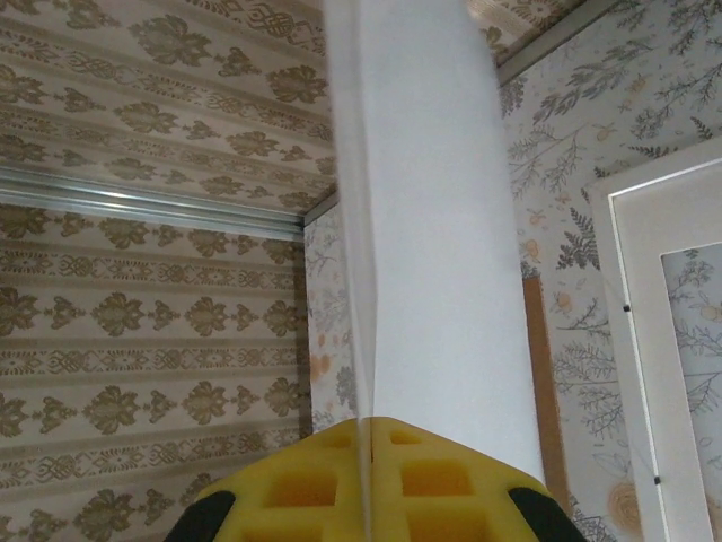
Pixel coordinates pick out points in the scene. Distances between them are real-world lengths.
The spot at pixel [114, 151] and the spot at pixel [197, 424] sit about 16.8 in from each other.
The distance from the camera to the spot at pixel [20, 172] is 24.3 in.
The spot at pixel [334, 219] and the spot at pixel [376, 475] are 26.3 in apart.
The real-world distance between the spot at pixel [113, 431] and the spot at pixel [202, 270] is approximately 11.1 in.
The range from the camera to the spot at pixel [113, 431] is 24.9 in.
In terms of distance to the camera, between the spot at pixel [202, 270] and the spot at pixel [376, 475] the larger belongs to the spot at pixel [202, 270].
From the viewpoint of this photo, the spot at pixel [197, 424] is 27.5 in away.
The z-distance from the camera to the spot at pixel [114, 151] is 23.5 in.
